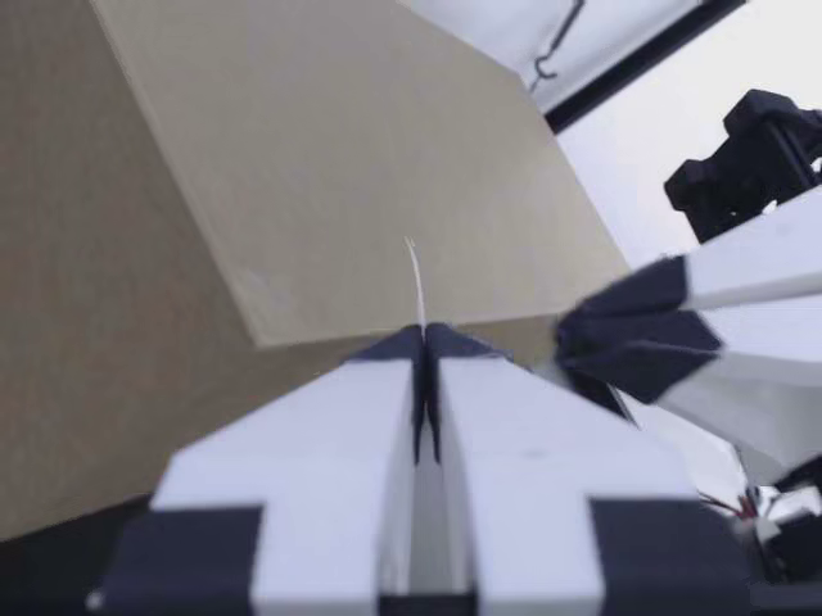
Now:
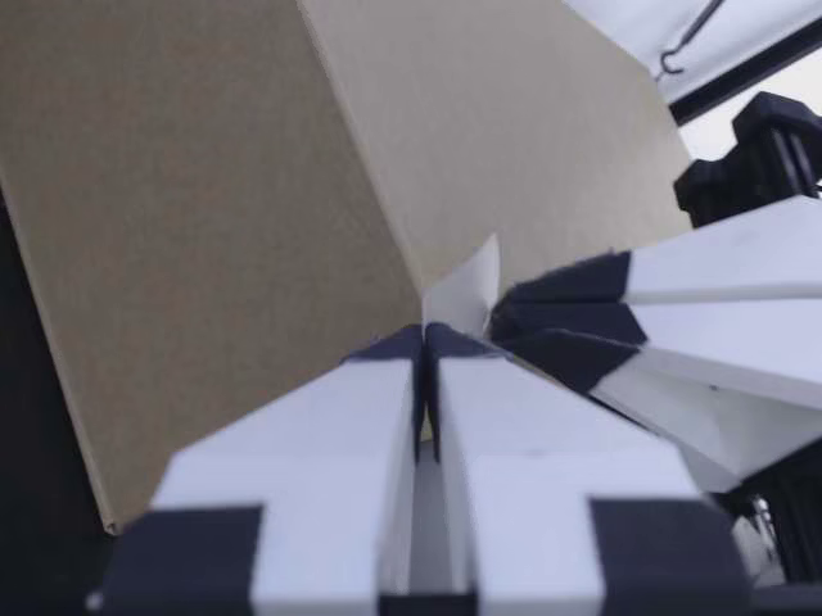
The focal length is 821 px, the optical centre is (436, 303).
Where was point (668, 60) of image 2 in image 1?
[542, 66]
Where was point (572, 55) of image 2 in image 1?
[422, 62]
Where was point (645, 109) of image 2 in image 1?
[509, 111]
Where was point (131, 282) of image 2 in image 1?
out of view
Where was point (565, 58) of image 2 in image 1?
[414, 64]
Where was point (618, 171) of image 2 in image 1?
[470, 167]
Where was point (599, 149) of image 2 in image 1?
[448, 148]
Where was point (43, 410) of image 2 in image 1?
out of view
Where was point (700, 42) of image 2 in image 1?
[570, 46]
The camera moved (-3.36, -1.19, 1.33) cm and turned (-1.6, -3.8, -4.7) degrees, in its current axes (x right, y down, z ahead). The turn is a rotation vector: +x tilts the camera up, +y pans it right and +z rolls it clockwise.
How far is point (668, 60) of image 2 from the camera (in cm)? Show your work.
In image 1: (542, 66)
Lens distortion: small
Corrected for the turn = (542, 66) rotated by (1.6, 3.8, 4.7) degrees = (620, 50)
Parallax in x = 620 - 668 = -48 px
Pixels from centre = 620 - 436 = 184 px
Depth = (focal length * move right - pixels from centre * move ahead) / parallax = (821 * (-3.36) - 184 * 1.33) / (-48) = (-2758.56 - 244.72) / (-48) = -3003.28 / (-48) = 62.6 cm
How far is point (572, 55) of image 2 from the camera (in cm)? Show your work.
In image 1: (422, 62)
Lens distortion: small
Corrected for the turn = (422, 62) rotated by (1.6, 3.8, 4.7) degrees = (498, 38)
Parallax in x = 498 - 572 = -74 px
Pixels from centre = 498 - 436 = 62 px
Depth = (focal length * move right - pixels from centre * move ahead) / parallax = (821 * (-3.36) - 62 * 1.33) / (-74) = (-2758.56 - 82.46) / (-74) = -2841.02 / (-74) = 38.4 cm
